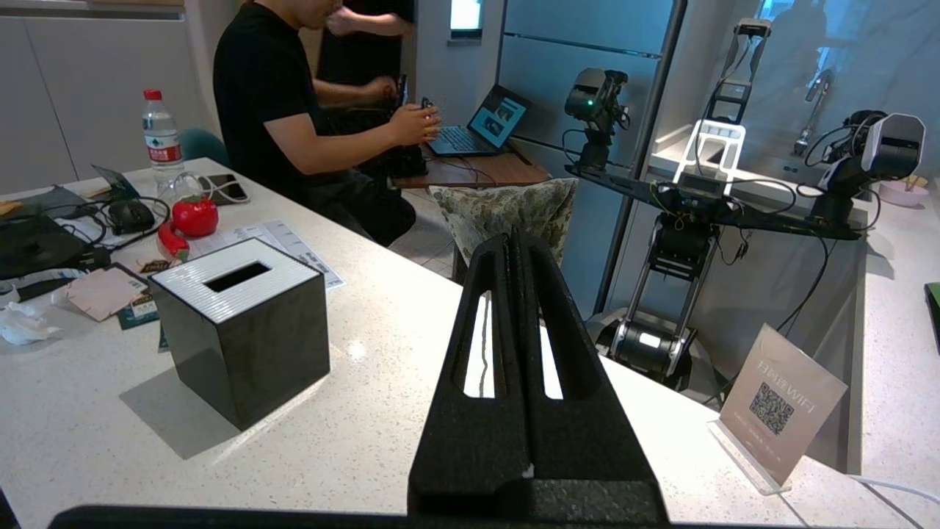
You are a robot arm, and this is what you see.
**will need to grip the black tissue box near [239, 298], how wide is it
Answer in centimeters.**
18.1 cm

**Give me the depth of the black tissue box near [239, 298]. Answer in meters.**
0.484 m

